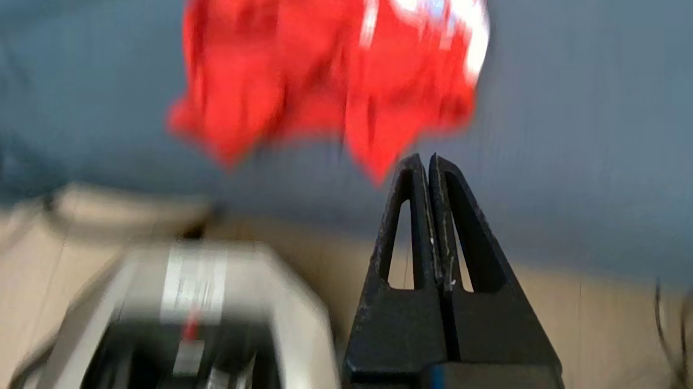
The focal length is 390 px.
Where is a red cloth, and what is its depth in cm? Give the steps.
Location: (288, 81)
Edge pixels: (183, 43), (463, 73)
Size in the image = sqrt((463 - 183)^2 + (73 - 43)^2) = 282 px
Actual size: about 25.0 cm
Distance = focal length * actual size / size in the image = 390 * 25.0 / 282 = 34.6 cm
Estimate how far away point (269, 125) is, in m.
0.361
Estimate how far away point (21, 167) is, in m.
0.408
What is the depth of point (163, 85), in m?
0.365
